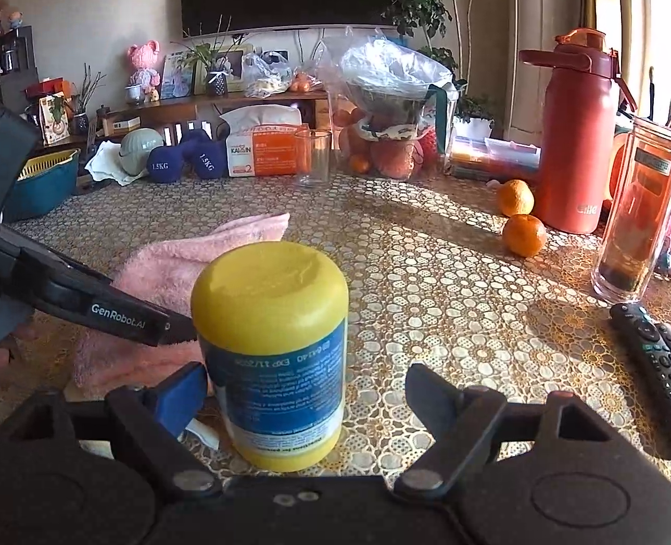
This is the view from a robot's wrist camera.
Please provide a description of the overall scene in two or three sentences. A table covered with a patterned cloth holds a yellow container with a blue label, a pink towel, two orange fruits, a red flask and assorted household items. Behind the table, a wooden cabinet carries plants, framed pictures and a pink plush bear. Black gripper hardware is visible in the foreground, and another black device extends in from the left.
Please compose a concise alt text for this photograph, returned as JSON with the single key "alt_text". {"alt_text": "A black gripper before a cluttered household table with a patterned tablecloth, a yellow container and a pink towel."}
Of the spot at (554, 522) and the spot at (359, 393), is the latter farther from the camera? Yep.
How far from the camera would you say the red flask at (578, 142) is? 394 millimetres.
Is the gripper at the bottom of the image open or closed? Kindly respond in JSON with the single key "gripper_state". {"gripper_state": "open"}
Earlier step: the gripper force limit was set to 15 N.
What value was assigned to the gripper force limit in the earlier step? 15 N
